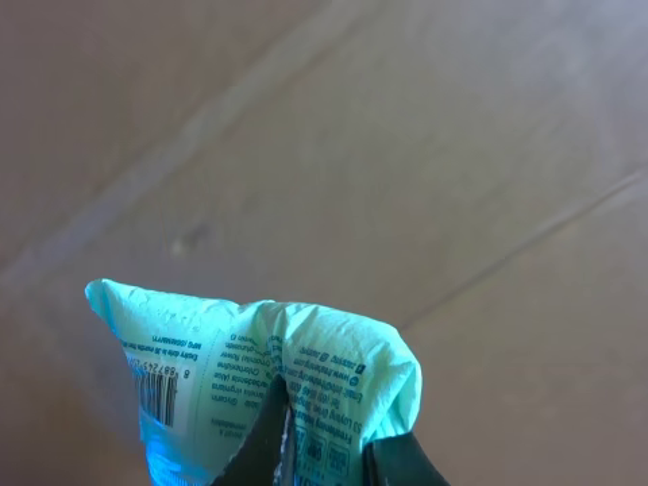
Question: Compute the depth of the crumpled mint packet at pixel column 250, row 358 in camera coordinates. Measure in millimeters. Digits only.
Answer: 91

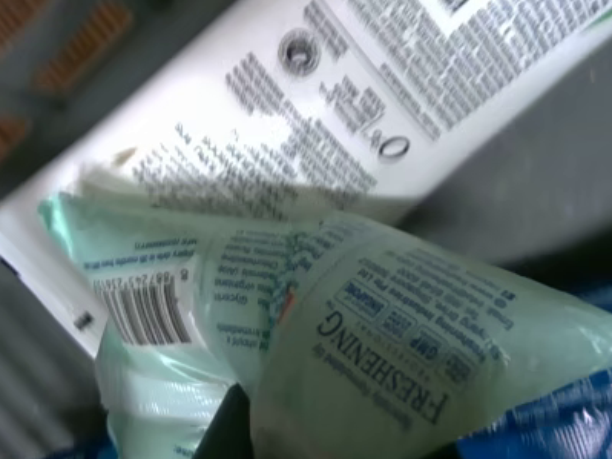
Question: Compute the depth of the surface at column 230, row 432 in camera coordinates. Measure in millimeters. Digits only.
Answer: 74

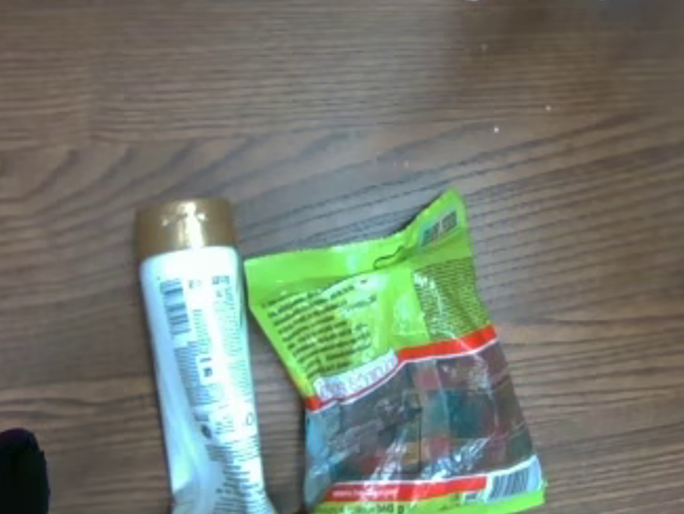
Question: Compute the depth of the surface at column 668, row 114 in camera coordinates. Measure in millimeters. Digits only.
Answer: 422

